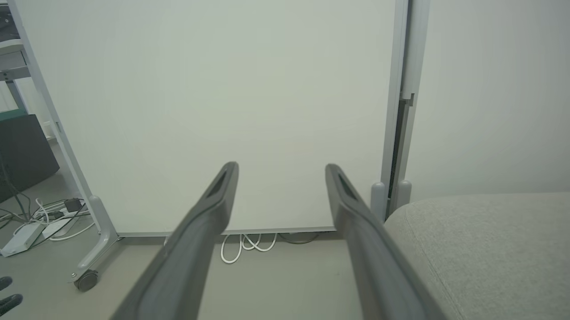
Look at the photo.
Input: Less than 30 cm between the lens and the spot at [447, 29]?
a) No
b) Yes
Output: a
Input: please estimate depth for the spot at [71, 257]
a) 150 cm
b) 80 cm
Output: b
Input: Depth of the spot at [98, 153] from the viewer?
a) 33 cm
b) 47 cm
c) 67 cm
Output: c
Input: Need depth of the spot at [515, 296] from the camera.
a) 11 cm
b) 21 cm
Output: b
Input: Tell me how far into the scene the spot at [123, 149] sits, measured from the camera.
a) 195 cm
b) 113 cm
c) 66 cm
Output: c
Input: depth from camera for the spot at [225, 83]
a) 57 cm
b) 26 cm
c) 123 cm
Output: a
